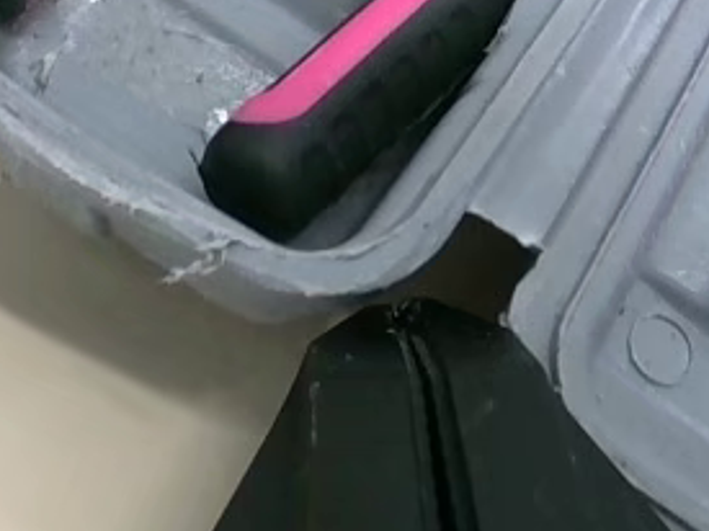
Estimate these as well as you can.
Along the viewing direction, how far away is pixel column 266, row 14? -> about 4.2 in
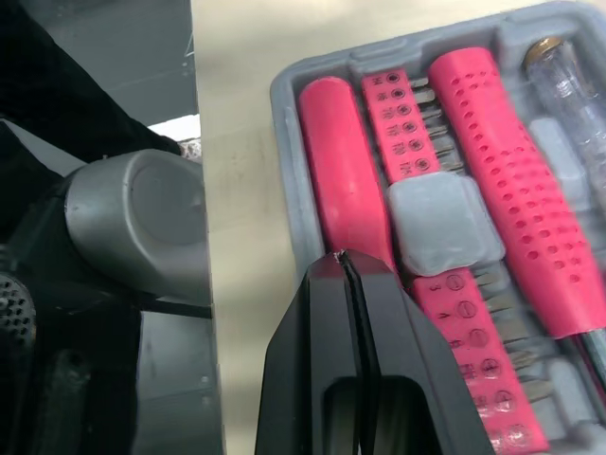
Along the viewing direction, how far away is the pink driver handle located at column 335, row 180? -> about 4.7 in
